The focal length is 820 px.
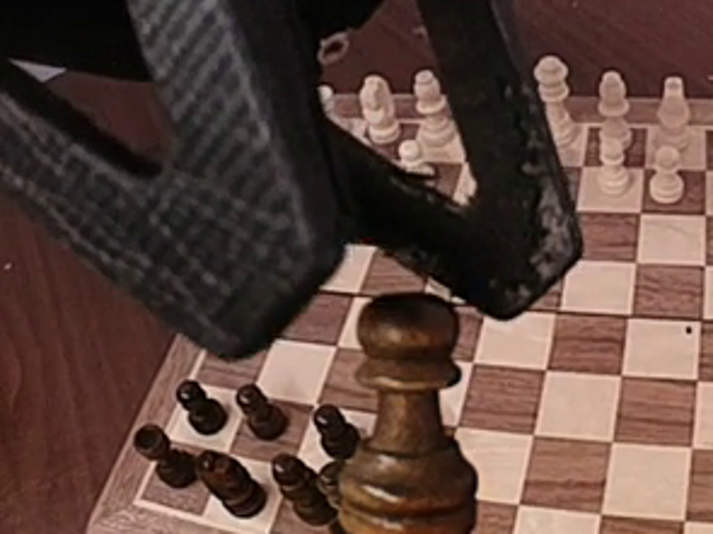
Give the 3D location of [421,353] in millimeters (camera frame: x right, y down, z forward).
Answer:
(7, 9, 87)

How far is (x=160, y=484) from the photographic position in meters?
0.336

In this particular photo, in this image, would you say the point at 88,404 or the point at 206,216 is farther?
the point at 88,404

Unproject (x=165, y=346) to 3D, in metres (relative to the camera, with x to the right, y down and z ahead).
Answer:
(-0.098, 0.042, 0.417)

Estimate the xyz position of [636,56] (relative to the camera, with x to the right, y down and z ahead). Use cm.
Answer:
(17.3, -12.6, 47.2)

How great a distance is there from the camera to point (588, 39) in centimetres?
49.2

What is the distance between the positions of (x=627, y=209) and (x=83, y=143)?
0.336 metres

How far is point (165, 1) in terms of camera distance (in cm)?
5.8

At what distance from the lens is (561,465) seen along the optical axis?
0.298 metres

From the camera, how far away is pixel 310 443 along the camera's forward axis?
33.2cm

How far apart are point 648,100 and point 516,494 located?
0.753 feet

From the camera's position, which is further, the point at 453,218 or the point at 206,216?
the point at 453,218

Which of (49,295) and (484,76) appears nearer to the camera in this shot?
(484,76)

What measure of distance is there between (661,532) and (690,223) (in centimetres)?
14.7

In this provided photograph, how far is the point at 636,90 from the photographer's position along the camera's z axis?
0.452 meters

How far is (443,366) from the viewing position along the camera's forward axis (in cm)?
8.9

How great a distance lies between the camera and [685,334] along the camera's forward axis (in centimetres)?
31.7

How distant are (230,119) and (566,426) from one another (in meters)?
0.275

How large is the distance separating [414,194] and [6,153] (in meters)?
0.054

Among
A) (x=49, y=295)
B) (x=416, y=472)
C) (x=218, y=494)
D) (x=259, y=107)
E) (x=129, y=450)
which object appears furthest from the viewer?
(x=49, y=295)

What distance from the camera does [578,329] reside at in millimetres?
333

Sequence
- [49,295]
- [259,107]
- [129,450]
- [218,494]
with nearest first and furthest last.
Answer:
[259,107], [218,494], [129,450], [49,295]

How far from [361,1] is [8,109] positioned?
0.236 ft
